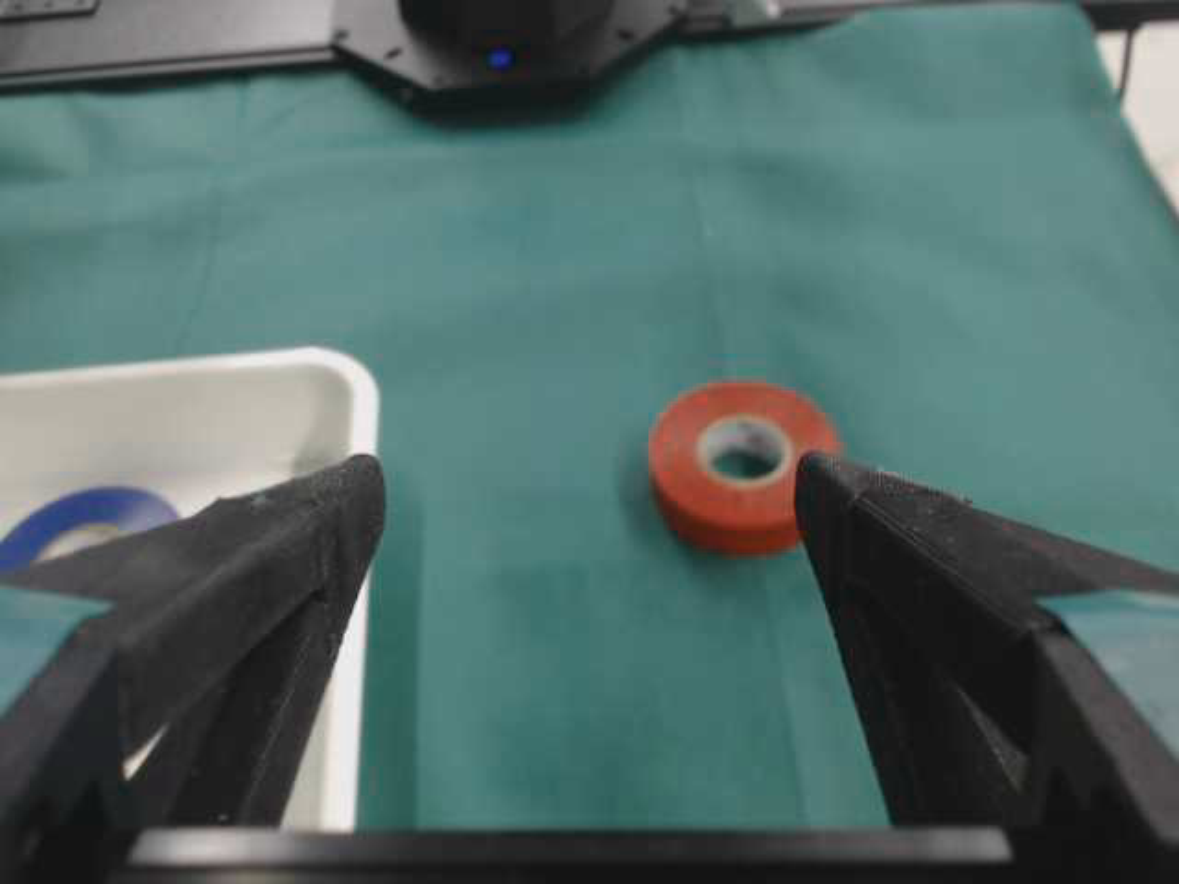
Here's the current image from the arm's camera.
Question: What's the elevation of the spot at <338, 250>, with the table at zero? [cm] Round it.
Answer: Its height is 0 cm.

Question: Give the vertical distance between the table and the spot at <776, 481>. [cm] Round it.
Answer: It's 2 cm up.

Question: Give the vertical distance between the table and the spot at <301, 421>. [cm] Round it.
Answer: Its height is 2 cm.

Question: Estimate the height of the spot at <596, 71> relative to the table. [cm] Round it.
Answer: It's 2 cm up.

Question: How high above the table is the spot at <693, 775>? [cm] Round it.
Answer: It's 0 cm up.

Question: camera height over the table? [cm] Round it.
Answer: The camera is at 38 cm.

